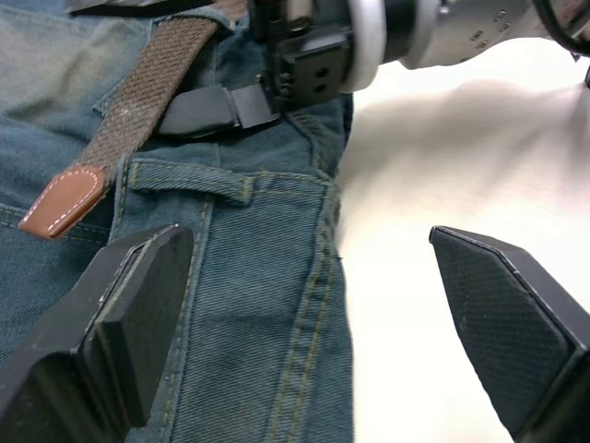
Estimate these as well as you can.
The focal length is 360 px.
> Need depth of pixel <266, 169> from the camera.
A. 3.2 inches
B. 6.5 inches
B
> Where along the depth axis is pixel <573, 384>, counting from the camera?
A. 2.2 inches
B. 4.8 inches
A
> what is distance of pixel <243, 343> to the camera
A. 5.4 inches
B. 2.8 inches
A
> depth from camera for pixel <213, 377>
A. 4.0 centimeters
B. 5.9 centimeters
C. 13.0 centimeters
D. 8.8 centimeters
C
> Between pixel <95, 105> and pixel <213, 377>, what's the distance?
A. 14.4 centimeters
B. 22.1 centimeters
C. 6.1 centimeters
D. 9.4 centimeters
A
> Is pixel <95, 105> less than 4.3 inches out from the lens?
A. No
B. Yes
A
